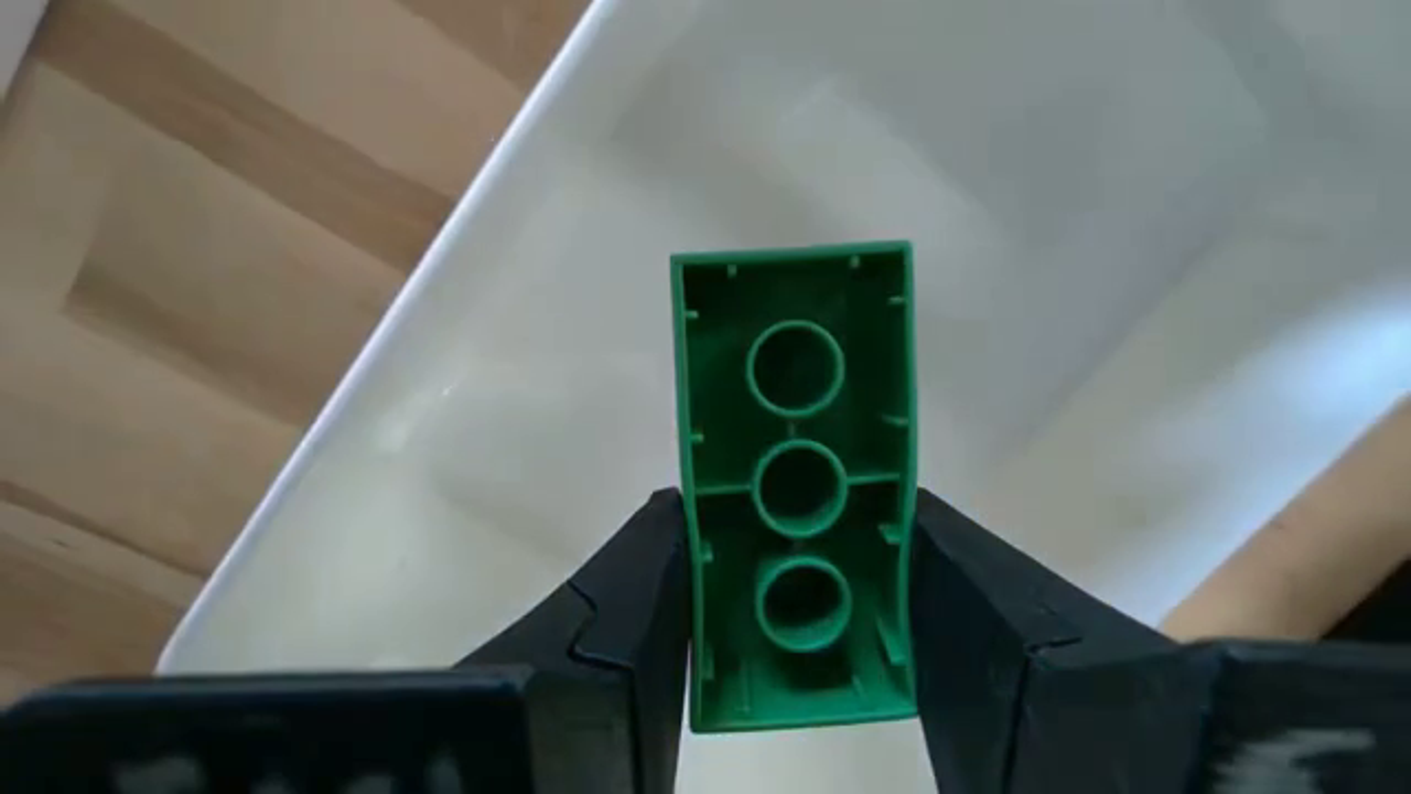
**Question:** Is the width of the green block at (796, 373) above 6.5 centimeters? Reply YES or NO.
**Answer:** NO.

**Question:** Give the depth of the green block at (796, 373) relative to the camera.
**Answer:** 9.7 centimeters.

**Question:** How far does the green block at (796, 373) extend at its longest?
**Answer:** 6.1 centimeters.

